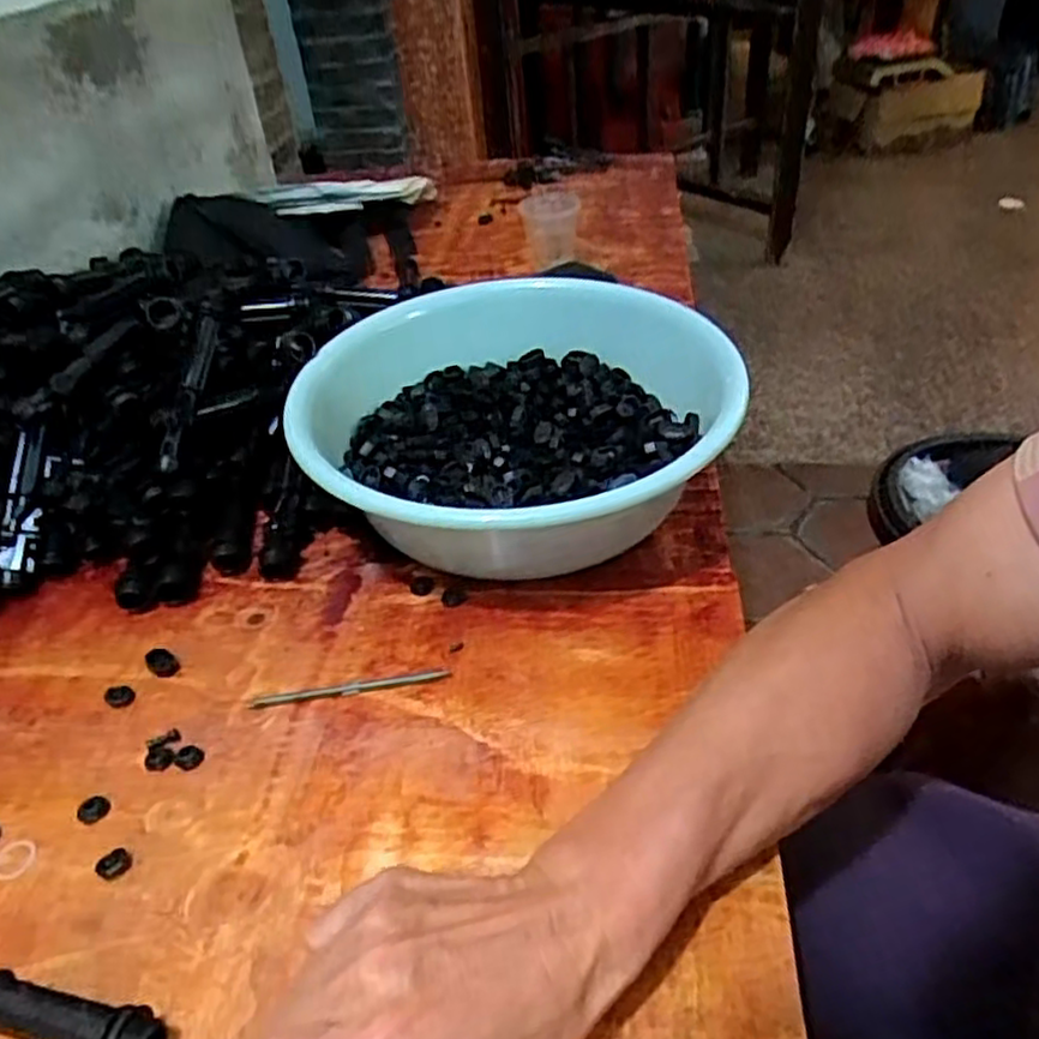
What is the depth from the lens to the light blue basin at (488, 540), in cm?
58.1
